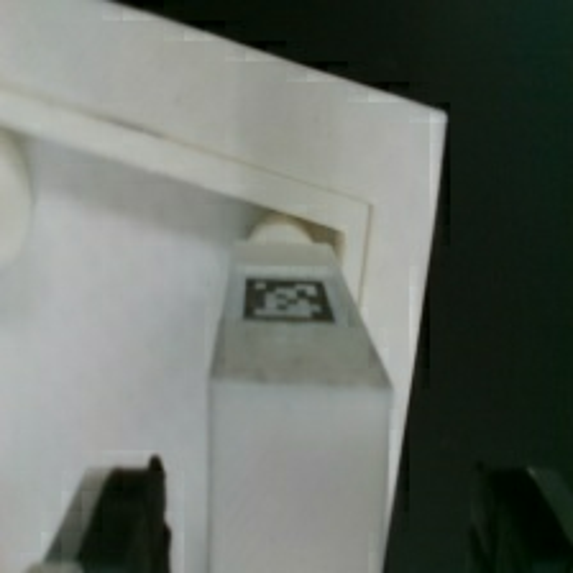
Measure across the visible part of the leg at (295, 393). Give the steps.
Real span ≈ 2.9 cm
Endpoints: (213, 393), (387, 393)
Span in pixels = 387 - 213 = 174 px
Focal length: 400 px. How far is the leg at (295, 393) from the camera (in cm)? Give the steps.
Depth = focal length × real span / span in pixels = 400 × 2.9 / 174 = 6.7 cm
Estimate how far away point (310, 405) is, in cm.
6.6
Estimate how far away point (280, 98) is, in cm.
12.8
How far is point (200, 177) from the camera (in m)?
0.130
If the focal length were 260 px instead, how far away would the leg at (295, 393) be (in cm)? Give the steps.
Depth = focal length × real span / span in pixels = 260 × 2.9 / 174 = 4.3 cm
